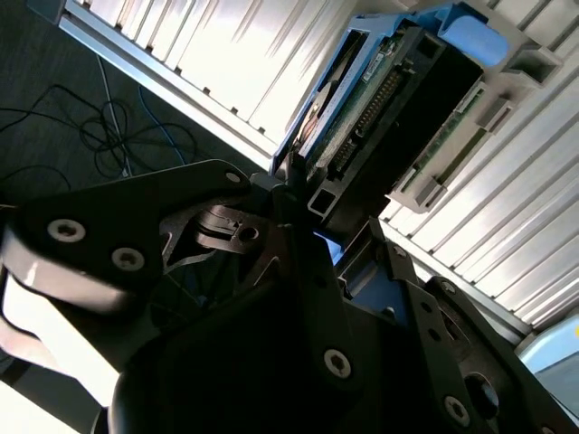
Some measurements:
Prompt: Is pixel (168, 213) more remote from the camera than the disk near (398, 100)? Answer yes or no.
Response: No

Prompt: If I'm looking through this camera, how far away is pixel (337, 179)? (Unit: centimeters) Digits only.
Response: 13.3

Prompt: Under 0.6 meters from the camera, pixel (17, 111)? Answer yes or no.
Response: No

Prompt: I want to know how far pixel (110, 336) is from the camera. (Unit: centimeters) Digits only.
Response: 6.6

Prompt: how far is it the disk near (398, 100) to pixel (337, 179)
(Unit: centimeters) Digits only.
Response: 3.4

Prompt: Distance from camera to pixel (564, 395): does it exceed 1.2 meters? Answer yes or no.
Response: No

